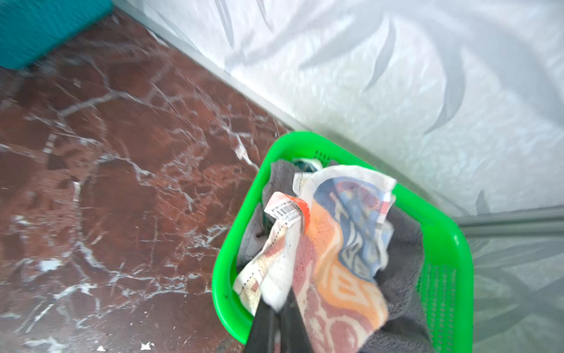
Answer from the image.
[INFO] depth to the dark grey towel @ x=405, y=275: 28.5 centimeters
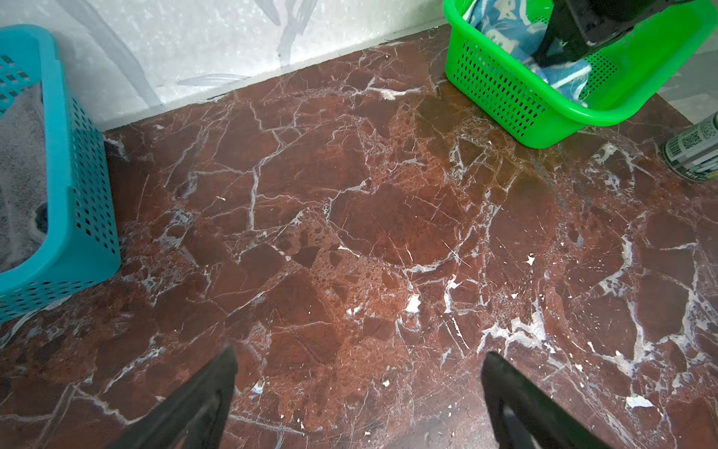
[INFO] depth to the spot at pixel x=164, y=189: 31.0 centimeters
